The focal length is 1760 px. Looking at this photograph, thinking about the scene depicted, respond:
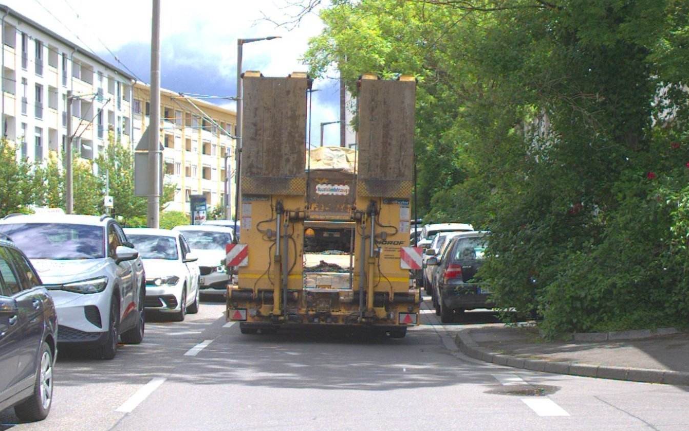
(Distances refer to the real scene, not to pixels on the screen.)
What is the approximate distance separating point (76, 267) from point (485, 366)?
482 cm

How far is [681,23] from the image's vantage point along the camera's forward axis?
22244 mm

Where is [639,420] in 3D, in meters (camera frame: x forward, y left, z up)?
(13.85, -2.33, -1.61)

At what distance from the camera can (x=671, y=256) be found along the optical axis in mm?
21156

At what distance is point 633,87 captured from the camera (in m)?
22.6

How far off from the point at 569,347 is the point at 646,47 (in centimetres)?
401

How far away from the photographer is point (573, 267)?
2294cm

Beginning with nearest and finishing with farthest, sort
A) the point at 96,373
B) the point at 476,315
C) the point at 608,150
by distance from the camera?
the point at 96,373 < the point at 608,150 < the point at 476,315

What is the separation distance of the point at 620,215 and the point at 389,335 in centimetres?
352

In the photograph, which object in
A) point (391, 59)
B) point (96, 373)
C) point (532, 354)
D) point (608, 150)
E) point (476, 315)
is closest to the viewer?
point (96, 373)

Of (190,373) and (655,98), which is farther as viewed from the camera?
(655,98)

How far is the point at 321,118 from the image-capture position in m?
22.4

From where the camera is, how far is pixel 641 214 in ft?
70.4

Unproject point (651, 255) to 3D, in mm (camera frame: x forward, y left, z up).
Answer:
(21117, -3695, -482)

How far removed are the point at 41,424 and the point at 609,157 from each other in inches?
431

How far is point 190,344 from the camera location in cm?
2338

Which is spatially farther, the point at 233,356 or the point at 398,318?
the point at 398,318

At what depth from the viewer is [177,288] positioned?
2731cm

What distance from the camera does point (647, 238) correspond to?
70.5 feet

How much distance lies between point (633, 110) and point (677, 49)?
2368 mm

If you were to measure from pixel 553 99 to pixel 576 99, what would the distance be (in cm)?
30

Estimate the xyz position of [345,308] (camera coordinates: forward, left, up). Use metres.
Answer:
(22.71, -0.01, -1.19)

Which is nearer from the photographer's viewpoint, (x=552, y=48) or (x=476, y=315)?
(x=552, y=48)
